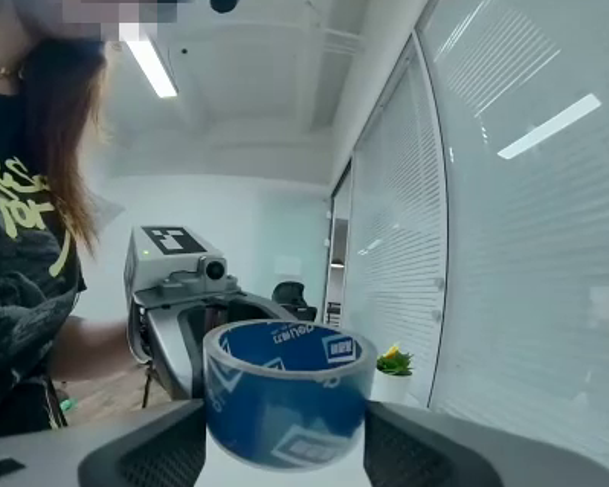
the spot at (371, 246) vs the spot at (394, 154) nearer camera	The spot at (394, 154)
closer: the spot at (278, 477) or the spot at (257, 154)	The spot at (278, 477)
closer to viewer the spot at (350, 121) vs the spot at (101, 234)	The spot at (350, 121)
the spot at (304, 246) distance from viewpoint	9 ft
distance from the spot at (257, 154) to the spot at (101, 234)	8 ft
3D dist the spot at (350, 121) to the spot at (394, 154)	4 ft
